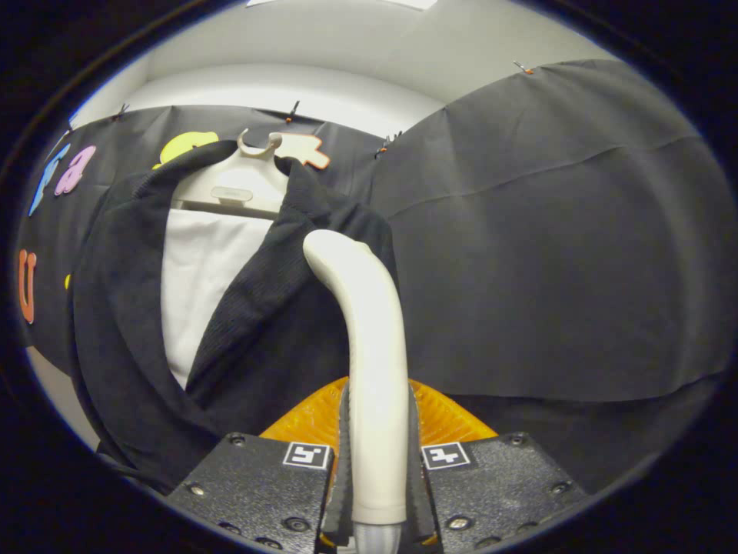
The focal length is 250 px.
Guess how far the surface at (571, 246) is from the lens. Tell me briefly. The surface at (571, 246) appears at a camera distance of 207 millimeters.
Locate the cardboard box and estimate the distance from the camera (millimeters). I don't see a cardboard box.
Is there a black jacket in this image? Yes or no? Yes
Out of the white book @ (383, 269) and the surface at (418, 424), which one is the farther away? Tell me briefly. I'd need a view that shows the white book, and this one doesn't.
